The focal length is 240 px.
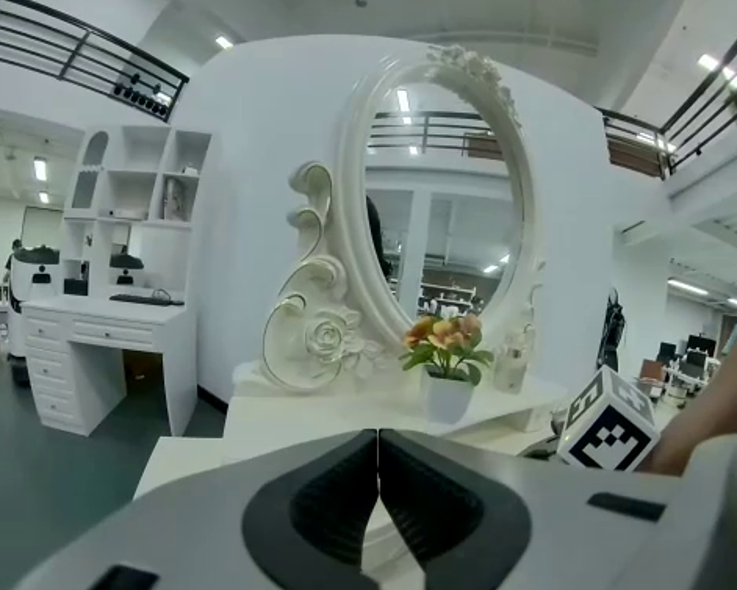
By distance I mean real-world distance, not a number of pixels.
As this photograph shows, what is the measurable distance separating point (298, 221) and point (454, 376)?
0.966 feet

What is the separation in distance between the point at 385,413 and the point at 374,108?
0.455m

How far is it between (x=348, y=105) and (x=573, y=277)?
835mm

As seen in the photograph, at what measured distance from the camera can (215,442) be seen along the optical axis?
282 mm

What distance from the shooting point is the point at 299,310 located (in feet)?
1.008

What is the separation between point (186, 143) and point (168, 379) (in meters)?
1.451

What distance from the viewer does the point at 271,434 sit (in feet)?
0.724

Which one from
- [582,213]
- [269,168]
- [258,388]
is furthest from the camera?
[269,168]

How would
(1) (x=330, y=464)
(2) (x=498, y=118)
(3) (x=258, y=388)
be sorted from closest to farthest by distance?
(1) (x=330, y=464), (3) (x=258, y=388), (2) (x=498, y=118)

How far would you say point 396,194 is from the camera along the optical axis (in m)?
2.971

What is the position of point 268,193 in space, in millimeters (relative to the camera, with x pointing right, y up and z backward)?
(-588, 607, -1301)

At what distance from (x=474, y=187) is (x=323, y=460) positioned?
3.265m

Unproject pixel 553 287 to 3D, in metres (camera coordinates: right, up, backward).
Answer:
(0.577, 0.035, -0.630)

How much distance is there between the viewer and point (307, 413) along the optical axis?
277 millimetres

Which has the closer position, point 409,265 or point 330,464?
point 330,464

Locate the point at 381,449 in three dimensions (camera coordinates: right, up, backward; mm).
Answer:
(5, -68, -91)

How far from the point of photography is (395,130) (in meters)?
2.992

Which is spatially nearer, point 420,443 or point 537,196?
point 420,443

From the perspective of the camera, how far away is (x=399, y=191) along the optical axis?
2.957 meters

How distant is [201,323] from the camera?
142.5cm

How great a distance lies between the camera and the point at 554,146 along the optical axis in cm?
68.1

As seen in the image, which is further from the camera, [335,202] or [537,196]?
[537,196]

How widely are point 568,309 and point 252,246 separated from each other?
1.540 m
